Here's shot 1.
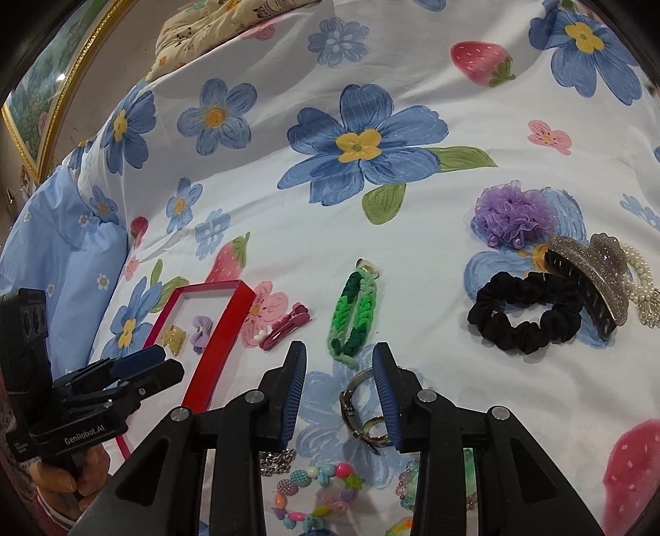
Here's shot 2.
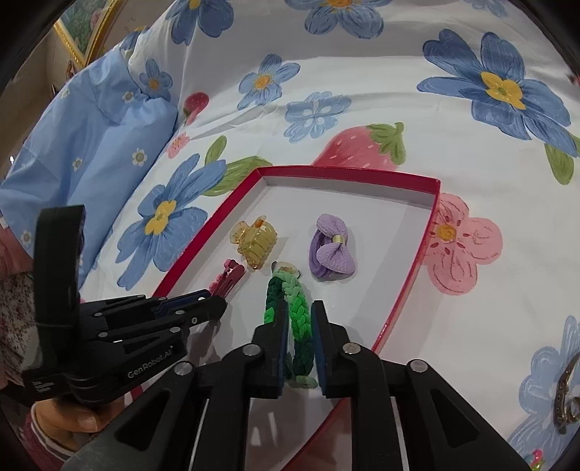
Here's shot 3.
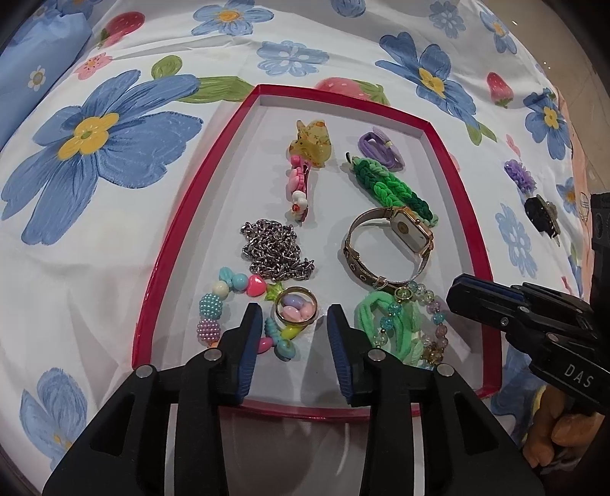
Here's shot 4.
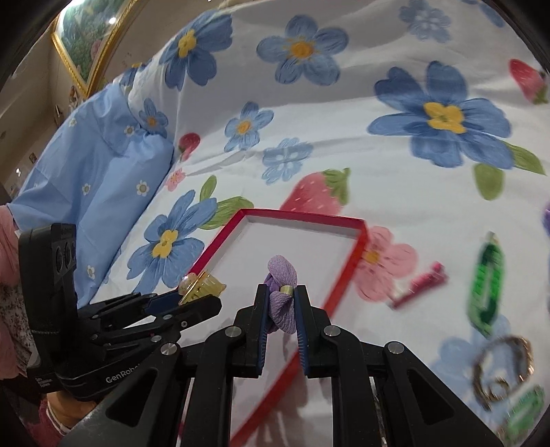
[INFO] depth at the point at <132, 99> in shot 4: 528 millimeters.
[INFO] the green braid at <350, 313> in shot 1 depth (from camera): 216 millimeters.
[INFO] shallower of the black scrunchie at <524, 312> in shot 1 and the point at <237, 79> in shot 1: The black scrunchie at <524, 312> in shot 1.
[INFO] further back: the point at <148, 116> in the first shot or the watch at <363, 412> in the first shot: The point at <148, 116> in the first shot.
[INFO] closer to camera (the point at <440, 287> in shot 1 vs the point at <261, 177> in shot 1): The point at <440, 287> in shot 1.
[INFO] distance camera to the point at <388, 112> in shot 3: 226 millimeters.
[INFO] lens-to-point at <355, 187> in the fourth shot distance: 256 millimeters.
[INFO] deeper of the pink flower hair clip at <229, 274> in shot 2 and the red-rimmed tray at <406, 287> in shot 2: The pink flower hair clip.
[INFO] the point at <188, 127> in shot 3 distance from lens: 184 millimeters.
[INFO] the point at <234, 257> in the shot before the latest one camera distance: 141 millimeters.
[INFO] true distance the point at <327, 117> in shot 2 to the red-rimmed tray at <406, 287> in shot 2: 268 millimeters.
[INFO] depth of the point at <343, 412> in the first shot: 169 millimeters.
